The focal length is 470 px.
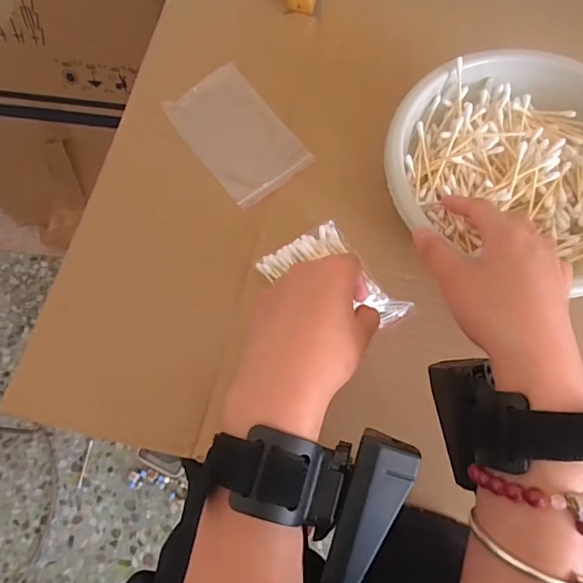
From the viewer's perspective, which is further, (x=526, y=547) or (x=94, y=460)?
(x=94, y=460)

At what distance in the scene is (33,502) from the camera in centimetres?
73.2

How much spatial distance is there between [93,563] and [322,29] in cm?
75.7

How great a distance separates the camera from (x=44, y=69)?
63.5 cm

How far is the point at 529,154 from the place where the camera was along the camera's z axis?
0.357 m

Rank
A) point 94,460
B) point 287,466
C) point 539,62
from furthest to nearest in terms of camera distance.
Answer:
1. point 94,460
2. point 539,62
3. point 287,466

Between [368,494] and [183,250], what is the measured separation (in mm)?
247

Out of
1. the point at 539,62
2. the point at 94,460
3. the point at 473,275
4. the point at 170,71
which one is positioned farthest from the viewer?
the point at 94,460

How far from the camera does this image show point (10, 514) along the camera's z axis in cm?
72.6

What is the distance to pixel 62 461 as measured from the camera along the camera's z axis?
2.447 ft

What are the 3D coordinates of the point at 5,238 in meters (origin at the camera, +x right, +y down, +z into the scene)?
(-0.539, -0.101, 0.895)

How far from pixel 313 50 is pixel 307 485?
391 mm

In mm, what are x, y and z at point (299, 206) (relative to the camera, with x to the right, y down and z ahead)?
(7, -71, 398)

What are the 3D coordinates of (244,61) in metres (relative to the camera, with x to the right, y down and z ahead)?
(-0.043, -0.213, 0.439)

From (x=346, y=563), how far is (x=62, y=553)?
2.185 feet

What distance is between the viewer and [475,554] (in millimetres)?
224

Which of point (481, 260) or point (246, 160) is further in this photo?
point (246, 160)

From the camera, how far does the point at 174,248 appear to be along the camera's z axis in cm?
38.8

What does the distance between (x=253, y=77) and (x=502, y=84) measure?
0.696 feet

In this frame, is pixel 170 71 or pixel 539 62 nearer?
pixel 539 62

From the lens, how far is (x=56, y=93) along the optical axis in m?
0.657

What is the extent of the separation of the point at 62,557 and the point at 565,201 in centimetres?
79.4

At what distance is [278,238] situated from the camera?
1.281ft
